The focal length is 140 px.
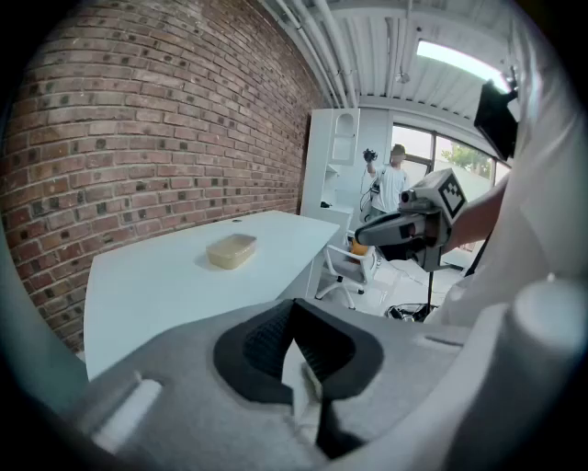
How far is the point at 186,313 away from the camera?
21.3 centimetres

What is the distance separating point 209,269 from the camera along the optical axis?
36.0cm

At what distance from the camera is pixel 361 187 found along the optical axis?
8.133 feet

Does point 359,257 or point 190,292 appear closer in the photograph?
point 190,292

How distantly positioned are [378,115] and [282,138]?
253.2 centimetres

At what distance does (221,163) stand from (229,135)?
175 millimetres

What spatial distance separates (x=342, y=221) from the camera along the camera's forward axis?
1515 millimetres

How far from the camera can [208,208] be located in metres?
0.70

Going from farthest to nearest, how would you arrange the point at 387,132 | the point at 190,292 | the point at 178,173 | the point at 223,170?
the point at 387,132, the point at 223,170, the point at 178,173, the point at 190,292

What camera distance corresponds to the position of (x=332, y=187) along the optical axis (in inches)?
78.39

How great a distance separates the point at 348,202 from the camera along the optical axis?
2.69 meters

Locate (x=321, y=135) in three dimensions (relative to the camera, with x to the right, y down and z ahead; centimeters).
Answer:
(30.6, -111.7, 138.9)

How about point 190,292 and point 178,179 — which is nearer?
point 190,292

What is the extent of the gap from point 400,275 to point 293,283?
2145 millimetres

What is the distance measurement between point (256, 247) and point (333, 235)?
44.6 cm

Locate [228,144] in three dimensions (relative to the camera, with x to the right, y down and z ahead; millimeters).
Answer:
(-388, -518, 692)

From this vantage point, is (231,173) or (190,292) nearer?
(190,292)

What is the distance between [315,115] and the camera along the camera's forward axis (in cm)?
134.2

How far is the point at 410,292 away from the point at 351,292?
867 mm

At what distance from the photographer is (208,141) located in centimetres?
57.7

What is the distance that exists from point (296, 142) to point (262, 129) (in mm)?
590

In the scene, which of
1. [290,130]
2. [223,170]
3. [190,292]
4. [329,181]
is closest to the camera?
[190,292]

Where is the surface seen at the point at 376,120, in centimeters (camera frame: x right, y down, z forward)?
(165.0, -226.1, 210.4)
